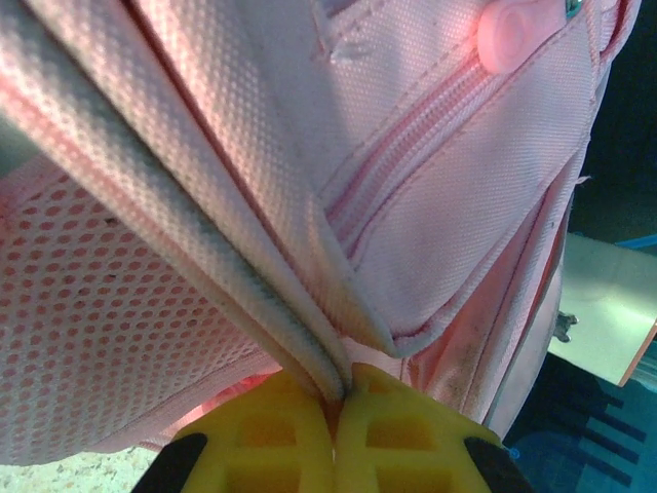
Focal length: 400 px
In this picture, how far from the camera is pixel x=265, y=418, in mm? 71
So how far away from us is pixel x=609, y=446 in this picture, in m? 0.719
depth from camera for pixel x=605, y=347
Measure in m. 0.449
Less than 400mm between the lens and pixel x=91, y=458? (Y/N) Y
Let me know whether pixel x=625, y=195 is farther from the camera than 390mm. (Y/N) Y
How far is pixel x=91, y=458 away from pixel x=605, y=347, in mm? 501
